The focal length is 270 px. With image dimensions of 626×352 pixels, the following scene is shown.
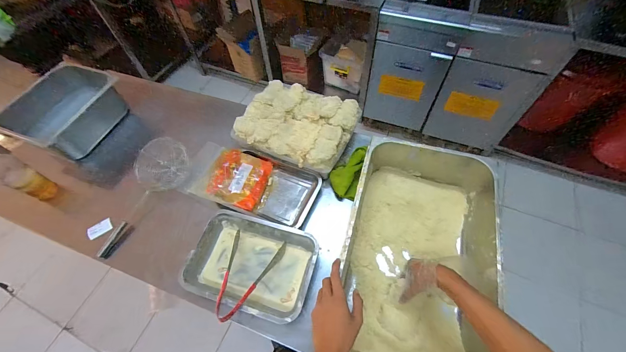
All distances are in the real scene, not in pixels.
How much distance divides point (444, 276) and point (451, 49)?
1254mm

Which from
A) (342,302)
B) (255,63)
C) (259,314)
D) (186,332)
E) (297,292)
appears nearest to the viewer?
(342,302)

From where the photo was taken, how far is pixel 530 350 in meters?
0.358

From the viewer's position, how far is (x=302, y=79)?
80.23 inches

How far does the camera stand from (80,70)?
976 millimetres

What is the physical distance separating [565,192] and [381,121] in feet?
3.722

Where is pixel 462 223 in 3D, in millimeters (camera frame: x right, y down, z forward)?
(405, 129, 733)

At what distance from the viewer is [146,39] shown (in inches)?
78.34

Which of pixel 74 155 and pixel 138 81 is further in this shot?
pixel 138 81

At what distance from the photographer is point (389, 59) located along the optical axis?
1710 millimetres

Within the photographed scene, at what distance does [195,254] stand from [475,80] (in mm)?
1531

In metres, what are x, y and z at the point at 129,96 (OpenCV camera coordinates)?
(-0.681, -0.294, 1.006)

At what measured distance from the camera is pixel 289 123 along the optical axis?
0.823m

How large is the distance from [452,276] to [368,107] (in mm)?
1698

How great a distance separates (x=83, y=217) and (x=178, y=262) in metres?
0.552

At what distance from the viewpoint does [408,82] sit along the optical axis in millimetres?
1715

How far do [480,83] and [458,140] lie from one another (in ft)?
1.288

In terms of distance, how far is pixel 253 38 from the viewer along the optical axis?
220.5cm

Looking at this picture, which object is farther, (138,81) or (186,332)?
(186,332)

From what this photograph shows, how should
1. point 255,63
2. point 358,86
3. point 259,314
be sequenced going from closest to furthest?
1. point 259,314
2. point 358,86
3. point 255,63

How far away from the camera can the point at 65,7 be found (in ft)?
5.270

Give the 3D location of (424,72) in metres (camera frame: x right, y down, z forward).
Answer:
(0.646, -0.600, 1.565)
